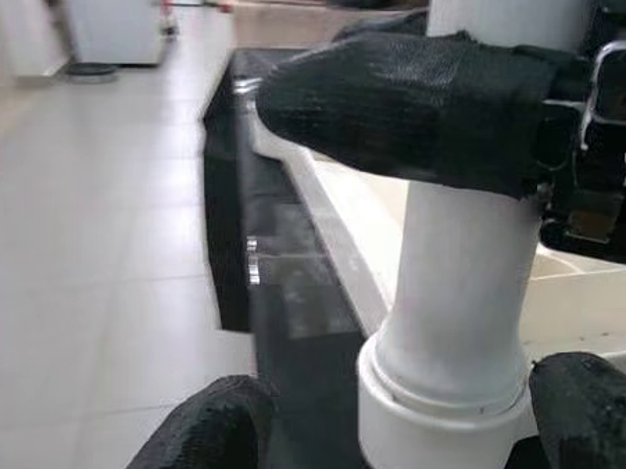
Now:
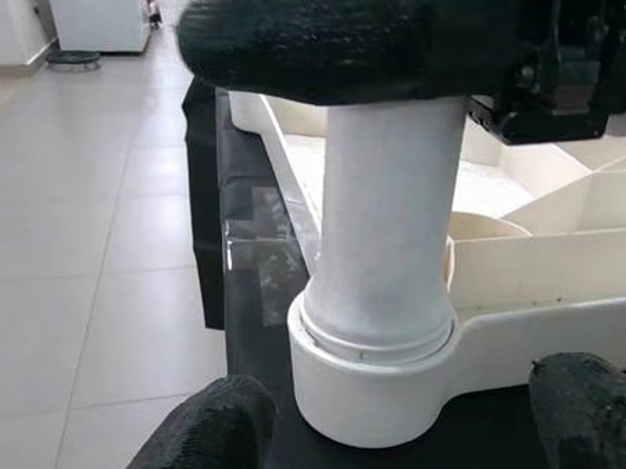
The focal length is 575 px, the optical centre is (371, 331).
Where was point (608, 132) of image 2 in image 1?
moved
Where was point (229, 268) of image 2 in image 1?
[254, 282]
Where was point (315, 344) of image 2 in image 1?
moved
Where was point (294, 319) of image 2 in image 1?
moved
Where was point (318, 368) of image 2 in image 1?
moved
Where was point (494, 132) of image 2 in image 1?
moved
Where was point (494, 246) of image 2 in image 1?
moved
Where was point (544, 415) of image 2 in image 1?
on the gripper
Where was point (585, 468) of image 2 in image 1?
on the gripper
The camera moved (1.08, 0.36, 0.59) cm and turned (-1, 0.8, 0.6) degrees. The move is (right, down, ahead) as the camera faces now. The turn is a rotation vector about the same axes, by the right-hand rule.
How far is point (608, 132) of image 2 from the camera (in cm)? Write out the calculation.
In image 1: it moved, so can't triangulate
Depth ≈ 13.8 cm
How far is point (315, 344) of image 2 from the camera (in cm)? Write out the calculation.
In image 1: it moved, so can't triangulate
Depth ≈ 18.2 cm
